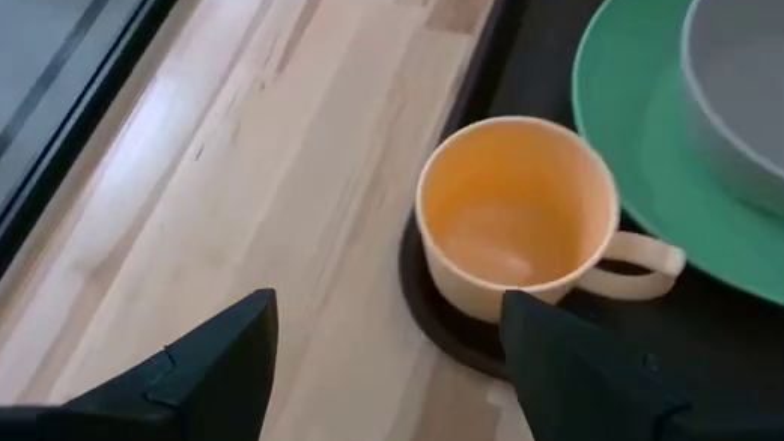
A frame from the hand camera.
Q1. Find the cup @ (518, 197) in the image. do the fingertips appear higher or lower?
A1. lower

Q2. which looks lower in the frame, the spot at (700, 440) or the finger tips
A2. the spot at (700, 440)

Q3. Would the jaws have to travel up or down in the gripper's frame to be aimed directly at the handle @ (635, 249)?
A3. down

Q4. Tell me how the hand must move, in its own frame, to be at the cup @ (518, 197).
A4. right: 0.084 m, down: 0.022 m, forward: 0.173 m

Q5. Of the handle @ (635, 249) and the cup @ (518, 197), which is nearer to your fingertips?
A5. the handle

